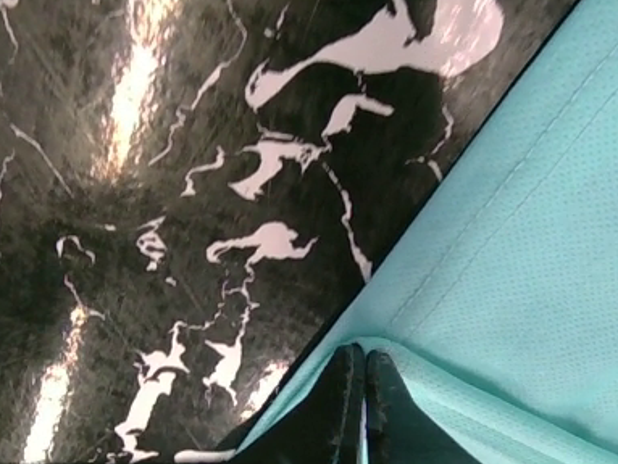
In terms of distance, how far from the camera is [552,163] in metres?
0.13

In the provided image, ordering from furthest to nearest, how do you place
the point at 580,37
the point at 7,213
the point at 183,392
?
the point at 183,392
the point at 7,213
the point at 580,37

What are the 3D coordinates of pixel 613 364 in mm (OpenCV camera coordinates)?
(76, 33, 148)

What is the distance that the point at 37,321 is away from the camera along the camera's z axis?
15.5cm

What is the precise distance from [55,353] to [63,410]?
0.065 ft

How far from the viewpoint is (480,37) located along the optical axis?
116 mm

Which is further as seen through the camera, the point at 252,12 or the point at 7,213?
the point at 7,213

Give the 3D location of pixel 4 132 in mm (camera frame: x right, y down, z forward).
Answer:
(-59, -19, 131)

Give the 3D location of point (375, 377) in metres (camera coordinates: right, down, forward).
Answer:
(0.013, 0.029, 0.122)

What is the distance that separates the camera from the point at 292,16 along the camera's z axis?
0.12 meters

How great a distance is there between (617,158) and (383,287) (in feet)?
0.19

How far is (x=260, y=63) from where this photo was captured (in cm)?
12.1

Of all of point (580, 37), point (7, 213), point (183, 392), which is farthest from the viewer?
point (183, 392)

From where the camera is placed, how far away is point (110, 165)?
0.13 meters

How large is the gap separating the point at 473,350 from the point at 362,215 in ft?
0.15

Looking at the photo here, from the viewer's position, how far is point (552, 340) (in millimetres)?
146

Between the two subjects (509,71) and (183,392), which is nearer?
(509,71)

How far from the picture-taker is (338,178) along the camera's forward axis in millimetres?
132

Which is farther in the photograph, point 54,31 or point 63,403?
point 63,403

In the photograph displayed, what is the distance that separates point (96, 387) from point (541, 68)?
131mm

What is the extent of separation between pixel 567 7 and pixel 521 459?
0.375 feet

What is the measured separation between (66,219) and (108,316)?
0.086ft

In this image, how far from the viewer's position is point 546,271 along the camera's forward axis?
0.452 feet
